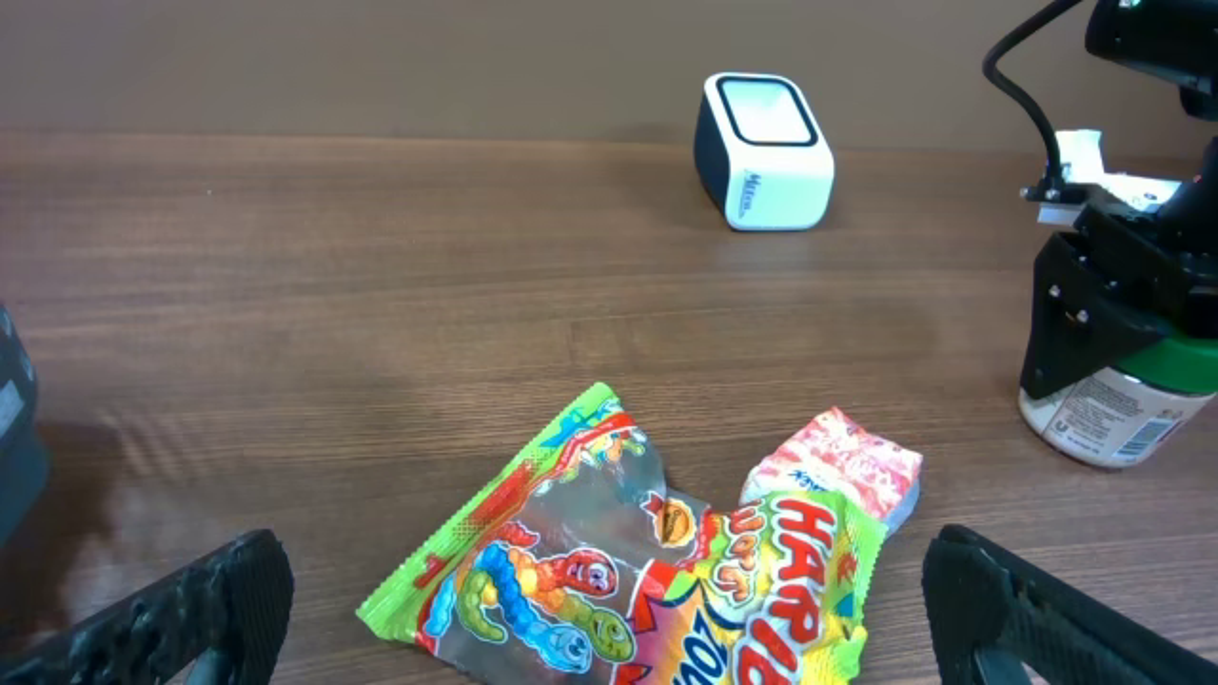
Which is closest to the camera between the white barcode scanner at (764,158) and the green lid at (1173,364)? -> The green lid, by the look of it.
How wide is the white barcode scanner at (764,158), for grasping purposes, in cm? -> Just about 10.9cm.
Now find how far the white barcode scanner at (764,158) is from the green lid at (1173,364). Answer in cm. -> Estimated: 27.8cm.
